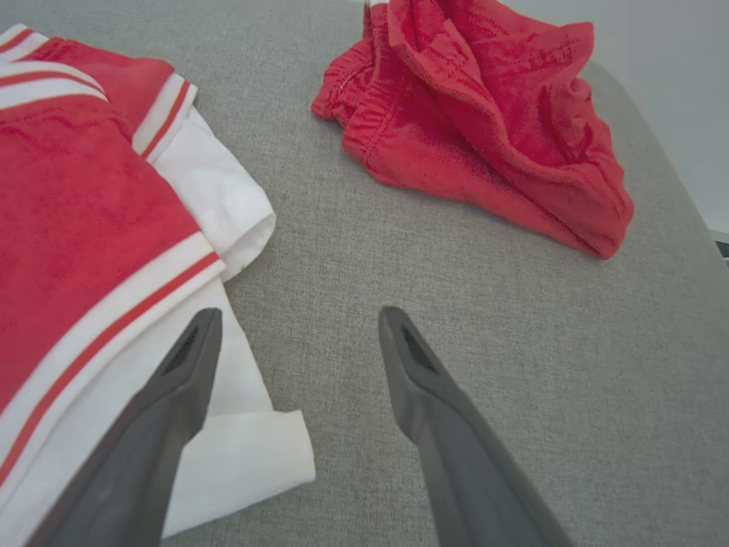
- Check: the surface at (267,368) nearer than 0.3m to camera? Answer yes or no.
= yes
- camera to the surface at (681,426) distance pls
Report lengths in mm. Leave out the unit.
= 188
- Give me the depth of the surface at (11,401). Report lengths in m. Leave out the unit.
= 0.106
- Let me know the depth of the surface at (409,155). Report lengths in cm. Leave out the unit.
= 19.3
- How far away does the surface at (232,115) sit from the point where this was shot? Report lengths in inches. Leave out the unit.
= 8.1
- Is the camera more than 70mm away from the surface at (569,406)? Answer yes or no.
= yes
